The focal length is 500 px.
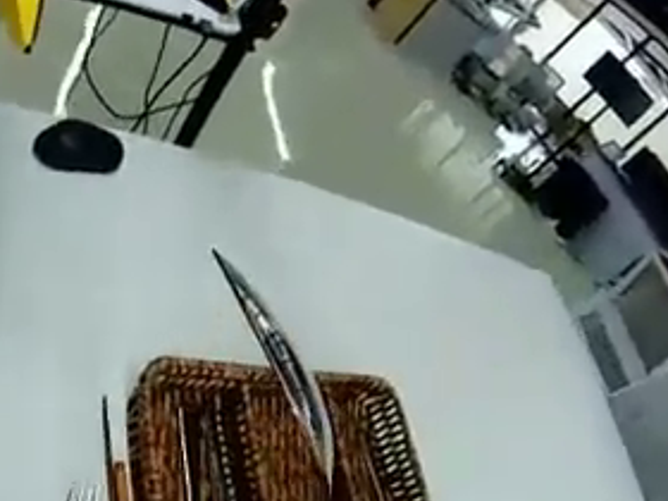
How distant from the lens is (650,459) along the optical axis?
906 millimetres

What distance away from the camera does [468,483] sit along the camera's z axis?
54.3cm

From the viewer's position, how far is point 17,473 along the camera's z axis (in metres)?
0.280

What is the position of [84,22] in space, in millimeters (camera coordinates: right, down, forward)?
(-1259, -1228, 2199)

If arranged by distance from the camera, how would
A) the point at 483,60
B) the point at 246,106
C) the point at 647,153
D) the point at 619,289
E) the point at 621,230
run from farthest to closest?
1. the point at 483,60
2. the point at 647,153
3. the point at 621,230
4. the point at 246,106
5. the point at 619,289

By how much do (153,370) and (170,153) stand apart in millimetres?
329

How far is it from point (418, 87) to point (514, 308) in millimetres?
4251

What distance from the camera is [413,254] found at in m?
0.787

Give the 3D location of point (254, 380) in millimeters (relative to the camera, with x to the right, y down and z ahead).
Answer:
(-67, 109, 409)

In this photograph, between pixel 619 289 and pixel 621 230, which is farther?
pixel 621 230

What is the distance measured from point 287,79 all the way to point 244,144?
0.965 metres

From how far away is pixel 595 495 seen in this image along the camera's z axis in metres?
0.698

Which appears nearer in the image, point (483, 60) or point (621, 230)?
point (621, 230)

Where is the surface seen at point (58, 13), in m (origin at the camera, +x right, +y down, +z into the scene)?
(-1.380, -1.277, 2.112)

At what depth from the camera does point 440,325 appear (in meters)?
0.711

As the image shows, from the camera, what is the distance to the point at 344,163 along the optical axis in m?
2.880

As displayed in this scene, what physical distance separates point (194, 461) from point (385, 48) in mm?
5175

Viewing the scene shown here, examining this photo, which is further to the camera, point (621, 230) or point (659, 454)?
point (621, 230)

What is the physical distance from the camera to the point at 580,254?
427.6 centimetres

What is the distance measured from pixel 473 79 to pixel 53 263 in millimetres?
5836

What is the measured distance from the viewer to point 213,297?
0.495 meters

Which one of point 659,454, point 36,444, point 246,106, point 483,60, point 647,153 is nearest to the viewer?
point 36,444

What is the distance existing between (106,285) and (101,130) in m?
0.192
